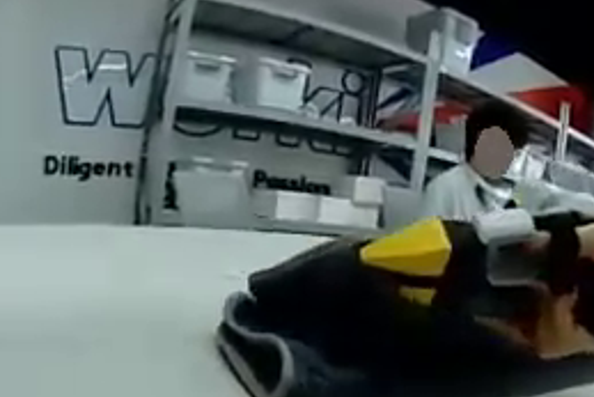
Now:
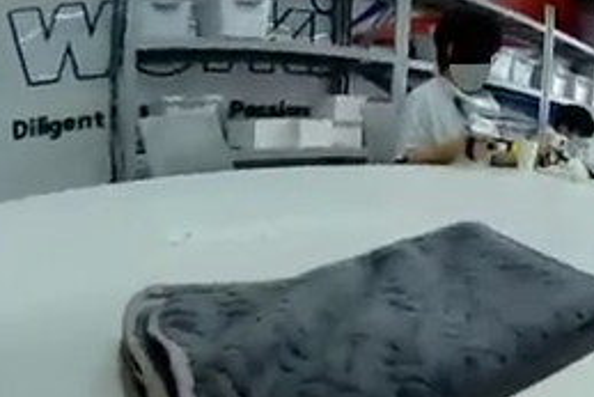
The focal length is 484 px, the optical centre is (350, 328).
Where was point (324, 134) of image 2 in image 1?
[342, 212]
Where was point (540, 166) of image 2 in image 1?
hidden
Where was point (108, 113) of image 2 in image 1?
[138, 164]
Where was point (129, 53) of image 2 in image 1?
[169, 108]
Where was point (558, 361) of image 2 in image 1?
[573, 386]
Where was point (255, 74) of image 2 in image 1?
[281, 147]
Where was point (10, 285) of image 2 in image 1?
[73, 284]
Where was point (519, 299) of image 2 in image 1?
hidden
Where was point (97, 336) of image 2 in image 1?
[174, 328]
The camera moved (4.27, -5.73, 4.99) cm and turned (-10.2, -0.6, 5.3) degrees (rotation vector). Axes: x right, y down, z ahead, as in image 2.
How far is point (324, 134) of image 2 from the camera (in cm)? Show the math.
In image 1: (342, 212)
Lens distortion: too large to triangulate
Estimated depth ~ 241.6 cm
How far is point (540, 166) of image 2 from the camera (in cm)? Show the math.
In image 1: hidden, so can't triangulate
Estimated depth ~ 167.4 cm
